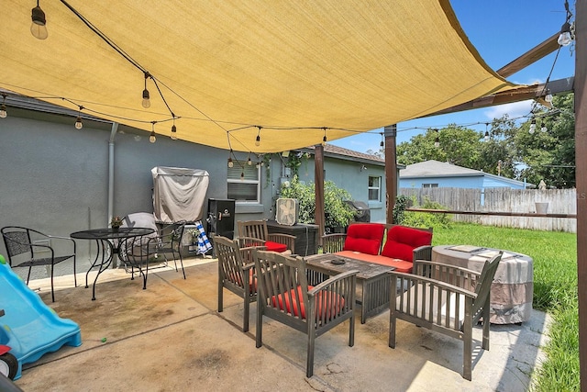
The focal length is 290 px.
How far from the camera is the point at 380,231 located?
182 inches

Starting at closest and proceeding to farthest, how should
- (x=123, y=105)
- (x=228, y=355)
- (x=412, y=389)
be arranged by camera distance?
(x=412, y=389) → (x=228, y=355) → (x=123, y=105)

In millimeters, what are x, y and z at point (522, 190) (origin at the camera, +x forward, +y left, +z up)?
(11492, -9196, 221)

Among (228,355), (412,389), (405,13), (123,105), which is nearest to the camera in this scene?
(405,13)

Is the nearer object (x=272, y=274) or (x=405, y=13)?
(x=405, y=13)

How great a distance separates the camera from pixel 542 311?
3662 mm

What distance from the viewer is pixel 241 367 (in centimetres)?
247

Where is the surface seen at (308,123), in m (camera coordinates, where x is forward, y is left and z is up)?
(4.02, -0.21, 1.02)

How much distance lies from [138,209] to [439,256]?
5424mm

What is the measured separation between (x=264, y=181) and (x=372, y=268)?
15.6 feet

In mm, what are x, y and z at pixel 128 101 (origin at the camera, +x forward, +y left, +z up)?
(3295, 1897, 1088)

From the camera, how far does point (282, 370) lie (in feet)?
8.00

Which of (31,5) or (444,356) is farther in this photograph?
(444,356)

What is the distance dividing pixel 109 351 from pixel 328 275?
8.03 ft

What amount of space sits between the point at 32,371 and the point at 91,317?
1.01 metres

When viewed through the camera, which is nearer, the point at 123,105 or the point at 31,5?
the point at 31,5

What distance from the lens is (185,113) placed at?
146 inches

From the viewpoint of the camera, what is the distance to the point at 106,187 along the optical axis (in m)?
5.36

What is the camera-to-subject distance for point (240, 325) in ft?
10.7

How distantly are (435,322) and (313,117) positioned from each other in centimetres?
266

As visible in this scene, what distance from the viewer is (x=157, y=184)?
5.61 meters

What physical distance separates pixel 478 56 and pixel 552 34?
4.84 feet

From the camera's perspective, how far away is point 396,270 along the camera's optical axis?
12.0 feet
